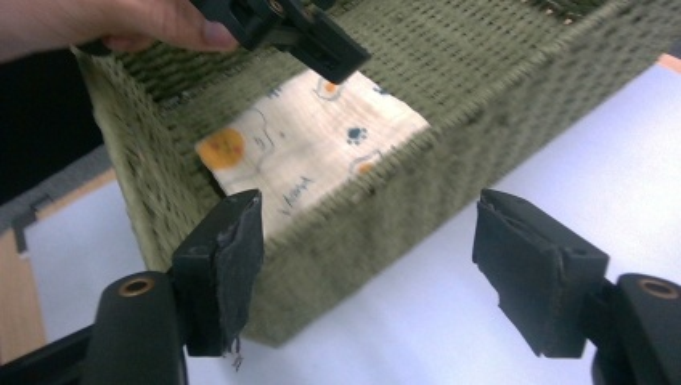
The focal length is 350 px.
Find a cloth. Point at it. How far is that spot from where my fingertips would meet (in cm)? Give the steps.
Where the fingertips would meet: pixel (367, 212), depth ≈ 11.2 cm
Cloth: pixel (307, 145), depth ≈ 26.7 cm
Ahead = object depth − fingertip depth = 26.7 − 11.2 = 15.5 cm
Right of the fingertips ≈ -3.4 cm
Down from the fingertips ≈ -4.2 cm
Distance = √(ahead² + right² + down²) = √(15.5² + (-3.4)² + (-4.2)²) = 16.4 cm
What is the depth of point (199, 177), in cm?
28.5
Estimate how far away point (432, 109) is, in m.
0.29
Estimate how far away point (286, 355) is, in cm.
21.4
